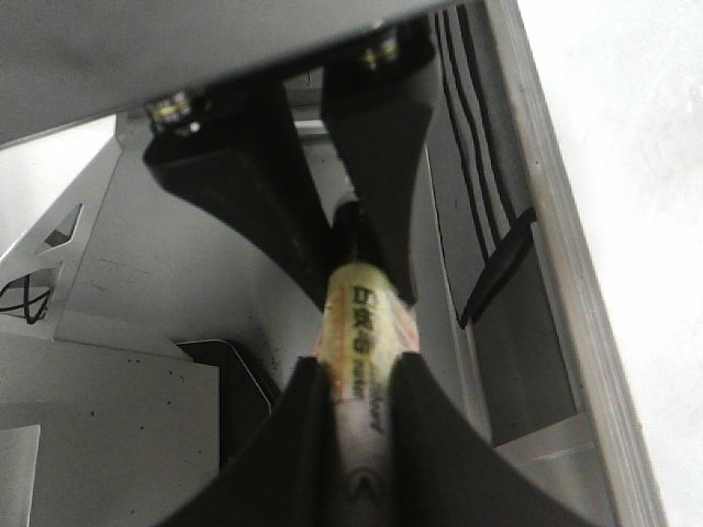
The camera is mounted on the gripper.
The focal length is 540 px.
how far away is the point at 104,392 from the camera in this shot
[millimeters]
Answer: 600 mm
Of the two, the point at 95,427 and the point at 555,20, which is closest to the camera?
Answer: The point at 555,20
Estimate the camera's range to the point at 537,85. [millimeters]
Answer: 303 mm
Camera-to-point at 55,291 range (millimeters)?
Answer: 497 mm
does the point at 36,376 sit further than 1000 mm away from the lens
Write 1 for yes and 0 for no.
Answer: 0
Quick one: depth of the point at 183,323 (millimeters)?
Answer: 1130 mm
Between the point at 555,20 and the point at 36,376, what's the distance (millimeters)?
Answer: 524 mm
